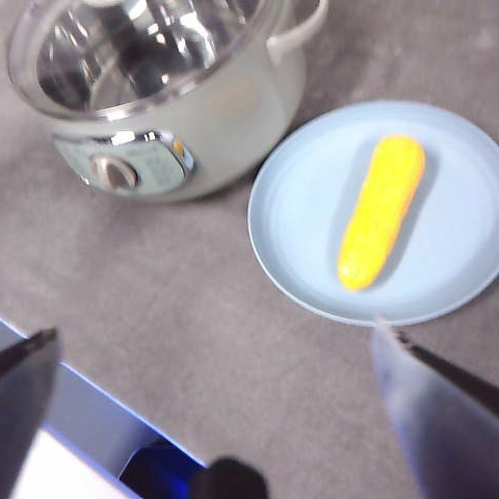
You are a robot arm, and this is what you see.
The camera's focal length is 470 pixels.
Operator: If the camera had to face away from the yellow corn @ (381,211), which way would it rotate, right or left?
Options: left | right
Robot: left
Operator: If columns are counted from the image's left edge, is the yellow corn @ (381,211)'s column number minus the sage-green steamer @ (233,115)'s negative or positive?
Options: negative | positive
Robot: positive
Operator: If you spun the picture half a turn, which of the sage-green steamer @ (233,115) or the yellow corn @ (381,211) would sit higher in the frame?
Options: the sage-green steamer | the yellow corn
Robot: the yellow corn
